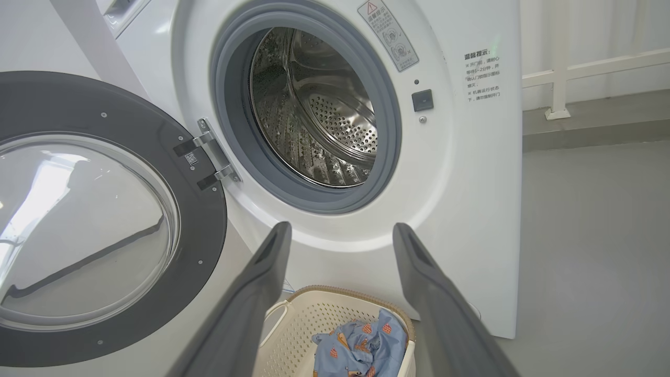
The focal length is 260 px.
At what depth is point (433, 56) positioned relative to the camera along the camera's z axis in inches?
10.32

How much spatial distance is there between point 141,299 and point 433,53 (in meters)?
0.586

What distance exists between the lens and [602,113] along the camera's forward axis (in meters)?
0.838

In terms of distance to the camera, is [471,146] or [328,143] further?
[328,143]

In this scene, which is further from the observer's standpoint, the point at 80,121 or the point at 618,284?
the point at 618,284

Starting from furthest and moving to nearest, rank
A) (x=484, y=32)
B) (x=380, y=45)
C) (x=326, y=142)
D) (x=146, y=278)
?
(x=326, y=142) > (x=146, y=278) > (x=380, y=45) > (x=484, y=32)

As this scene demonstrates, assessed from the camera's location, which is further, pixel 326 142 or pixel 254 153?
pixel 326 142

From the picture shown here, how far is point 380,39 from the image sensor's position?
277mm

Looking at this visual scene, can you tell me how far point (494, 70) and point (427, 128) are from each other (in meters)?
0.092

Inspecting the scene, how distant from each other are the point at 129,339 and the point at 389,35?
627 mm

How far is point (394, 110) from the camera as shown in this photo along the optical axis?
1.038ft

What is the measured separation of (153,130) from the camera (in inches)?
16.26

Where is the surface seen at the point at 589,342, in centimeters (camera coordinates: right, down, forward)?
(42.8, 25.6, 40.3)

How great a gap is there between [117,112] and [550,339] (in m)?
0.803

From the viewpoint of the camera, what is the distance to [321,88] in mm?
666

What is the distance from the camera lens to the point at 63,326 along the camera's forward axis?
0.390 meters

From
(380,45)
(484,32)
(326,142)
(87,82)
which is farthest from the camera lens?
(326,142)

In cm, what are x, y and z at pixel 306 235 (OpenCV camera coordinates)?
(-5.6, 9.8, 53.7)

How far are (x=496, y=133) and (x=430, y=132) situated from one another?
7.2cm

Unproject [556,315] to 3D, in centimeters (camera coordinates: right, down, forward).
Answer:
(41.4, 23.5, 45.7)

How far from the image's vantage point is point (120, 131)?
38.4 centimetres

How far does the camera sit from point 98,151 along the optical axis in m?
0.375

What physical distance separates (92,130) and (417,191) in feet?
1.592
